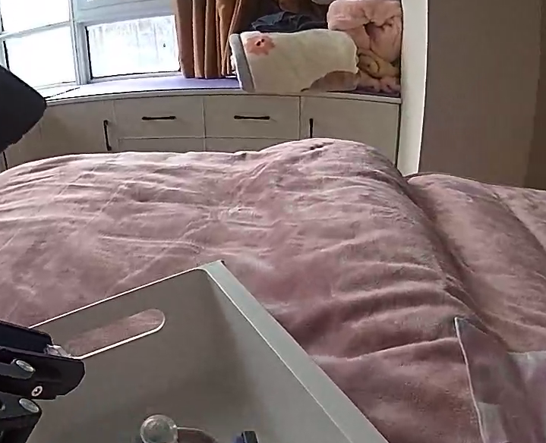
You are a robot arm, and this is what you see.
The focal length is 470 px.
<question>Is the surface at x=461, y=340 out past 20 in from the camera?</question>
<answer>no</answer>
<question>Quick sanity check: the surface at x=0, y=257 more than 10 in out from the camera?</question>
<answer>yes</answer>
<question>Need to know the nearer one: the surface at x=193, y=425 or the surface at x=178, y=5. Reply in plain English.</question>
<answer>Between the surface at x=193, y=425 and the surface at x=178, y=5, the one that comes first in depth is the surface at x=193, y=425.</answer>
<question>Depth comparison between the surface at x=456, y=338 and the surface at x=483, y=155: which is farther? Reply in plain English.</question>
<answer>Between the surface at x=456, y=338 and the surface at x=483, y=155, the one lying at greater depth is the surface at x=483, y=155.</answer>
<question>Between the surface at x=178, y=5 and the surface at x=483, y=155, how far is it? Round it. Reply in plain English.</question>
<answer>As the crow flies, the surface at x=483, y=155 to the surface at x=178, y=5 is 58 in.</answer>
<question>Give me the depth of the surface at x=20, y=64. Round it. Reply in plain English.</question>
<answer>The surface at x=20, y=64 sits 91 in from the camera.</answer>
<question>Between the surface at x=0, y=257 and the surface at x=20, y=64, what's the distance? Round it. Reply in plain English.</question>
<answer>The distance separating the surface at x=0, y=257 and the surface at x=20, y=64 is roughly 90 in.</answer>
